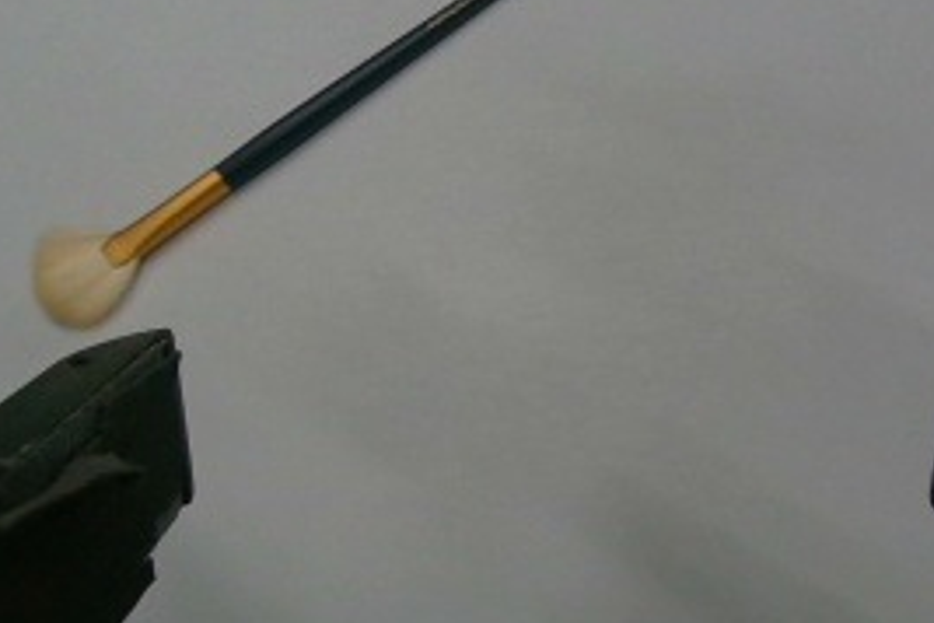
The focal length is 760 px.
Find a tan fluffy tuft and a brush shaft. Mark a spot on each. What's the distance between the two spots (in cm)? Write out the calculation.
Tan fluffy tuft: at (82, 285), depth ≈ 20.0 cm
Brush shaft: at (267, 148), depth ≈ 20.6 cm
Gap in the image plane ≈ 6.0 cm
Depth gap = 20.6 - 20.0 = 0.6 cm
Straight-line distance = √(gap in the image plane² + depth gap²) = √(6.0² + 0.6²) = 6.0 cm
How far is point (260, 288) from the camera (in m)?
0.193
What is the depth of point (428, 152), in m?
0.202
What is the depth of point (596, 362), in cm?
16.9
